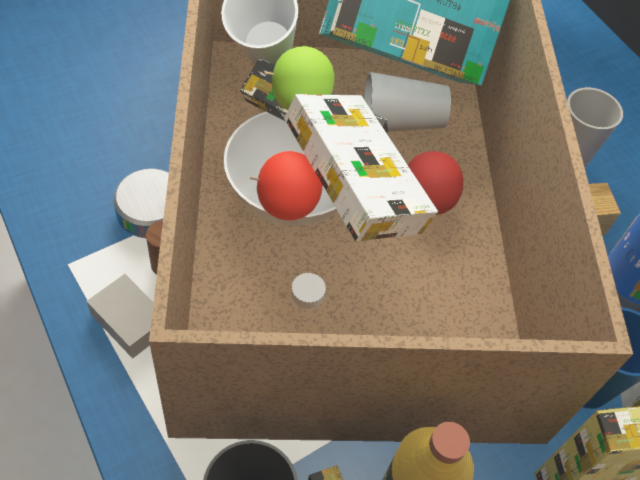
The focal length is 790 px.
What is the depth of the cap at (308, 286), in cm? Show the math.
Physical span ≈ 4.1 cm
Endpoints: (308, 273), (308, 307)
Span in the image = 307 - 273 = 34 px
Distance = focal length * physical span / span in the image = 790 * 4.1 / 34 = 95.3 cm
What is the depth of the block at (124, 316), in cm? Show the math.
Physical span ≈ 5.6 cm
Endpoints: (108, 332), (146, 296)
Span in the image = sqrt((146 - 108)^2 + (332 - 296)^2) = 52 px
Distance = focal length * physical span / span in the image = 790 * 5.6 / 52 = 85.1 cm
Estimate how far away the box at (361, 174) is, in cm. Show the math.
Physical span ≈ 18.6 cm
Endpoints: (309, 95), (402, 235)
Span in the image = sqrt((402 - 309)^2 + (235 - 95)^2) = 168 px
Distance = focal length * physical span / span in the image = 790 * 18.6 / 168 = 87.5 cm
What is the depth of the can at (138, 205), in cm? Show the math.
Physical span ≈ 8.1 cm
Endpoints: (135, 235), (142, 170)
Span in the image = sqrt((142 - 135)^2 + (235 - 170)^2) = 65 px
Distance = focal length * physical span / span in the image = 790 * 8.1 / 65 = 98.4 cm
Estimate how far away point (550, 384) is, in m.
0.710
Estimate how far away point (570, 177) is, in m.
0.778
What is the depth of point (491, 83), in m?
1.054
